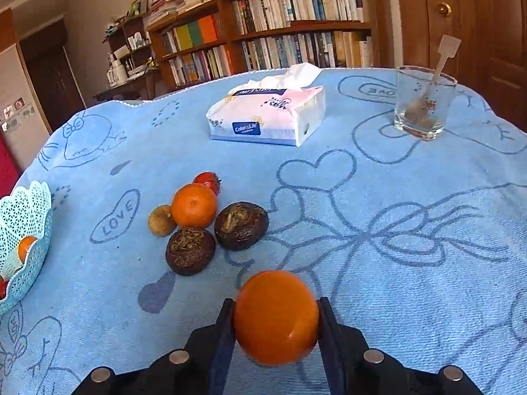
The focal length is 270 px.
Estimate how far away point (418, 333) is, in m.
0.13
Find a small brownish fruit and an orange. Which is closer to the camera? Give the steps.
Small brownish fruit: at (240, 223), depth ≈ 19.1 cm
Orange: at (277, 314), depth ≈ 10.3 cm
Comparison: 10.3 < 19.1
Closer to the camera: orange
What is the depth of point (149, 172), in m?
0.31
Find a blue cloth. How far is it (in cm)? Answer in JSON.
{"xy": [462, 249], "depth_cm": 16.1}
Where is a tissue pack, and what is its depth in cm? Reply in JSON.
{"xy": [284, 116], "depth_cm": 25.9}
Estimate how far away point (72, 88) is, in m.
3.63
